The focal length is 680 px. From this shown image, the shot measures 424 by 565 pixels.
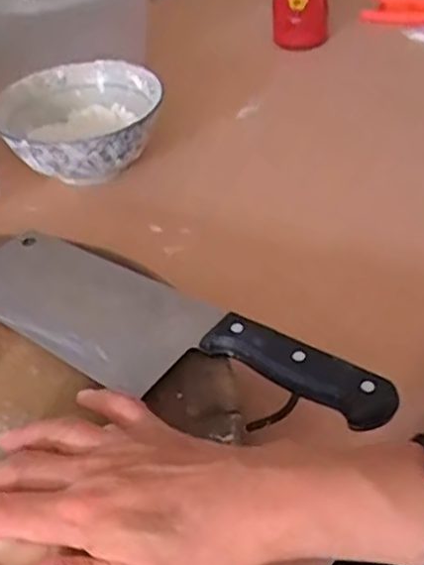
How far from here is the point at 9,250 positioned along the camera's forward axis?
1.592 feet

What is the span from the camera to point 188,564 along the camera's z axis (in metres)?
0.254

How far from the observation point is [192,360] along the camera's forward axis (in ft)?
1.268

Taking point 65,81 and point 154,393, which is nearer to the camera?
point 154,393

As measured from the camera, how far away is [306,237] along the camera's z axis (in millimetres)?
605

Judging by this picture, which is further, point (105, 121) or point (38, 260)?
point (105, 121)

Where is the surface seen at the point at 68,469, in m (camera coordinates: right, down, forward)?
(-0.063, 0.083, 0.292)

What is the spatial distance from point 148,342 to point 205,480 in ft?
0.442

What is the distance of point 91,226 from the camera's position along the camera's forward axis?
0.572m

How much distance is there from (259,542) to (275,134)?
410mm

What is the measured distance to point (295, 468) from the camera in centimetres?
26.7

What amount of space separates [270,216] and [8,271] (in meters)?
0.224

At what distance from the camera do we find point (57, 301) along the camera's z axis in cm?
42.7

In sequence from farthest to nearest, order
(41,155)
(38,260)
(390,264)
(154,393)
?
(390,264)
(41,155)
(38,260)
(154,393)

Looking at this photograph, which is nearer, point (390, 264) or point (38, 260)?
point (38, 260)

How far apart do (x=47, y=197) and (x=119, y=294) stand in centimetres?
22.0

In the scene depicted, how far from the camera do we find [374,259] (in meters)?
0.652

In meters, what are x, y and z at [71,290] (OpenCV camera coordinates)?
(-0.089, 0.007, 0.433)

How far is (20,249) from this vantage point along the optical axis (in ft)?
1.587

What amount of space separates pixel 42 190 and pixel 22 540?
398 millimetres

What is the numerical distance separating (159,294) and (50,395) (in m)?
0.093

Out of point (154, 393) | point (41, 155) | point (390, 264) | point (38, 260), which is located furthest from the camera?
point (390, 264)

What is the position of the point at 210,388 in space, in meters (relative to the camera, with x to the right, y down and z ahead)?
(-0.001, 0.059, 0.374)
